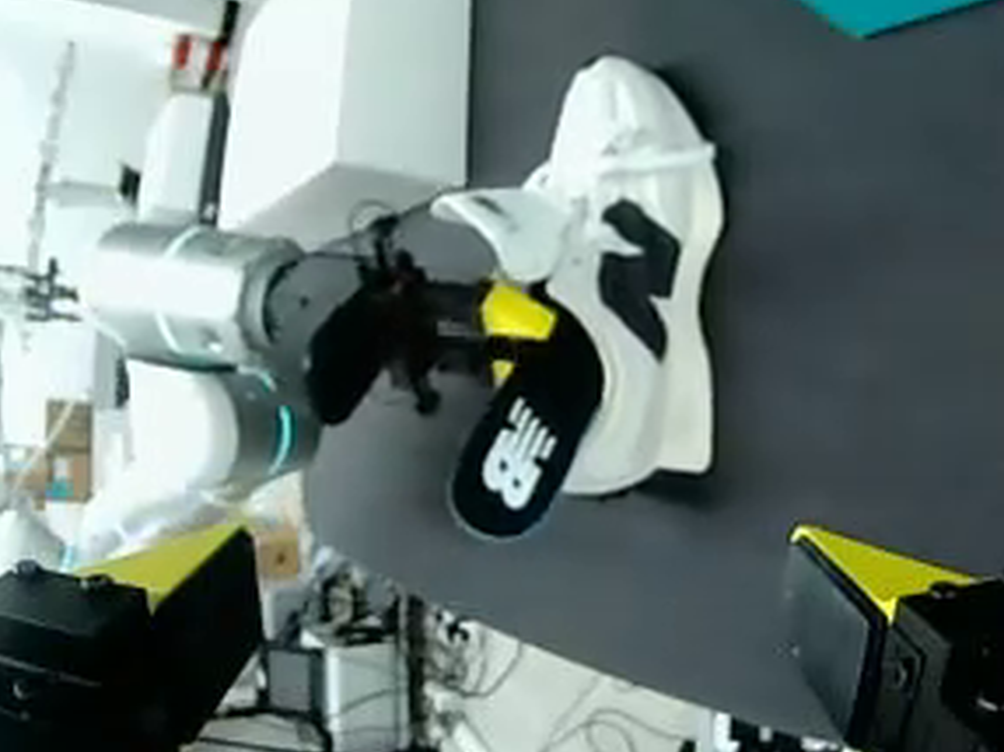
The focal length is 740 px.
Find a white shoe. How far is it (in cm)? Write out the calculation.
Location: (617, 222)
Endpoints: (555, 139), (706, 466)
Size in pixels = sqrt((706 - 555)**2 + (466 - 139)**2) = 360 px
Real size ~ 23.4 cm
Distance = focal length * real size / size in pixels = 740 * 23.4 / 360 = 48.1 cm
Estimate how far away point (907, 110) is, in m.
0.36
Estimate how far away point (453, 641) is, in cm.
189.6
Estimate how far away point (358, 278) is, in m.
0.44
